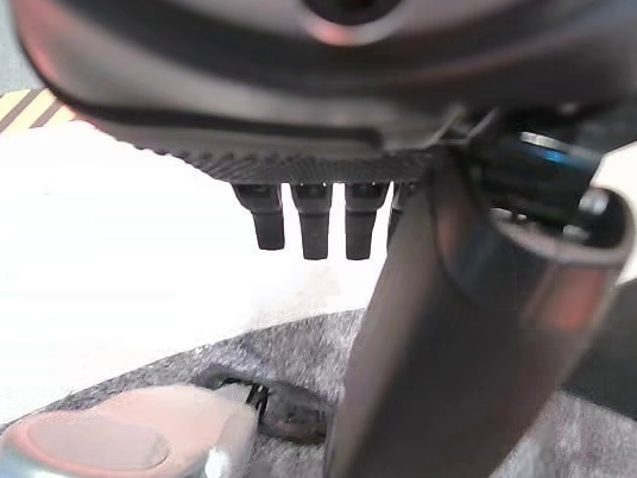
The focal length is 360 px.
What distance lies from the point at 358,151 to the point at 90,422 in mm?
190

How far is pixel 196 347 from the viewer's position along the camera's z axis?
50.2cm

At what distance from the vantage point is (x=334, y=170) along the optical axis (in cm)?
8.2

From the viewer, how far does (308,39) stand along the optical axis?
0.164 feet

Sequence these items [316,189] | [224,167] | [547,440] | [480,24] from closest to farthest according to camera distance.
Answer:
[480,24] → [224,167] → [316,189] → [547,440]

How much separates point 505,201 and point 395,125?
21 millimetres

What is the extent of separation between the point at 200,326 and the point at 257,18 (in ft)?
1.69

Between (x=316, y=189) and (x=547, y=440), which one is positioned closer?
(x=316, y=189)

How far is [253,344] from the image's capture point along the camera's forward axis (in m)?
0.51

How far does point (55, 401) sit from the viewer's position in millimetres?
457

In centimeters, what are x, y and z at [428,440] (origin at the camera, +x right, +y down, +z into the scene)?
(2.1, 3.9, 6.5)

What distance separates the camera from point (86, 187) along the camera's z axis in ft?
1.87

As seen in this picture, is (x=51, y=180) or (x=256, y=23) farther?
(x=51, y=180)

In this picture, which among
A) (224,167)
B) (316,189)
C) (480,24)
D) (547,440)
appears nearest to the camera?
(480,24)

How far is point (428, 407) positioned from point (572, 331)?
0.03m

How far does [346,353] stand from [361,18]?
50.9 cm

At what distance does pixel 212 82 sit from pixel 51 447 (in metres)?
0.16

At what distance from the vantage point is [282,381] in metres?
0.49

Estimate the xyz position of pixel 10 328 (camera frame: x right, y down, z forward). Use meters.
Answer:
(-0.401, 0.118, 0.486)

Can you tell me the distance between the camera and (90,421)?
173 millimetres

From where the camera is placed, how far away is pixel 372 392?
6.7 centimetres

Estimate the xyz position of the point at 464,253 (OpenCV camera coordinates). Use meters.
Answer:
(0.021, 0.002, 0.050)

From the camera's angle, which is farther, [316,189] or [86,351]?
[86,351]
